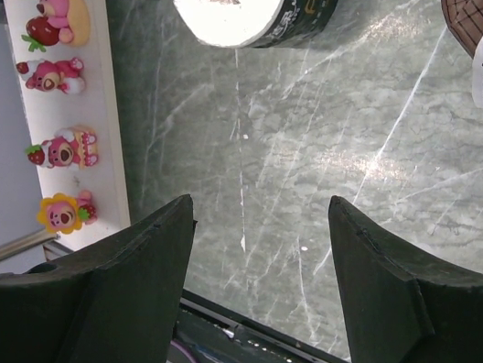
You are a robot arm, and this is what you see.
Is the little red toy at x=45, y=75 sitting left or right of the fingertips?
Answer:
Left
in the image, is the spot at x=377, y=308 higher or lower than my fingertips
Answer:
Lower
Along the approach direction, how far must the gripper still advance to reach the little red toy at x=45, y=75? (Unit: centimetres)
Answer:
24.3 cm
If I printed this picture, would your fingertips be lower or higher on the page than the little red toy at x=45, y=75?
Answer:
Lower
